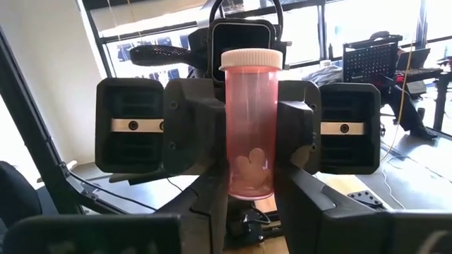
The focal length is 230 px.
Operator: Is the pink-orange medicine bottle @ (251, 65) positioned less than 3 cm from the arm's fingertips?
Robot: no
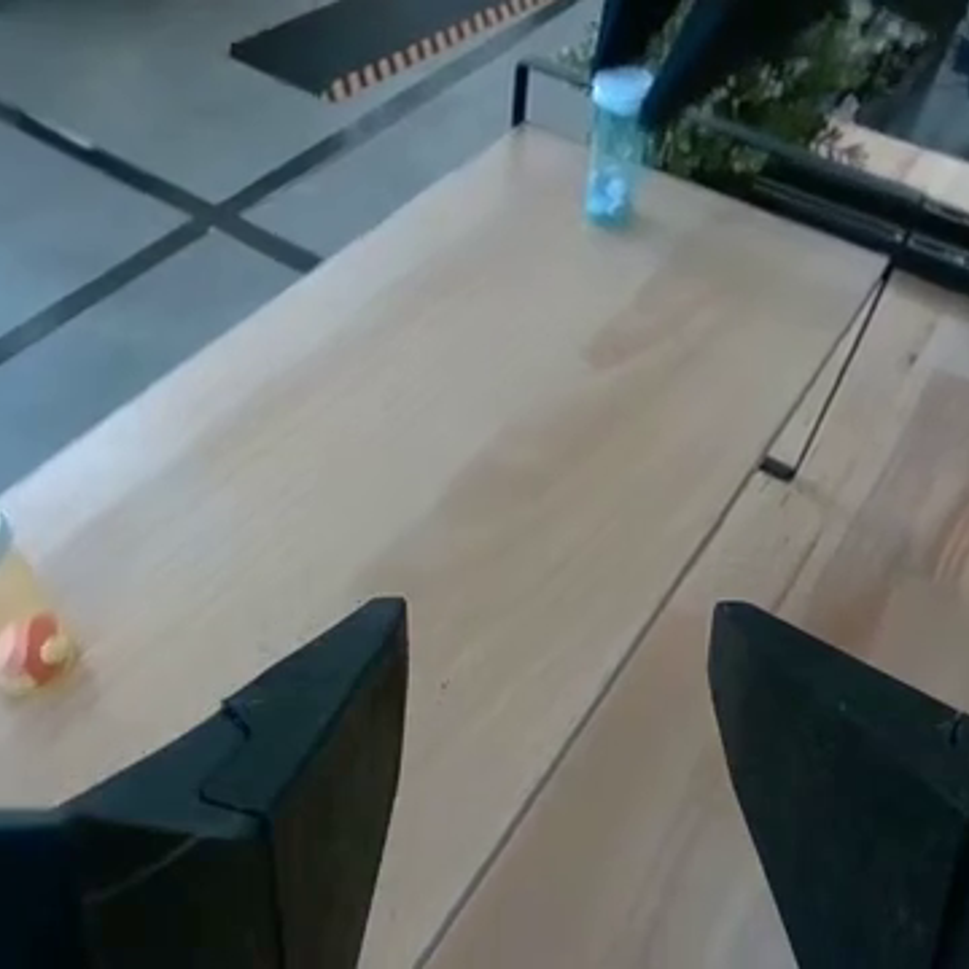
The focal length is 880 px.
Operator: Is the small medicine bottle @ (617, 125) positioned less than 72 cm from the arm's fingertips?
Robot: yes
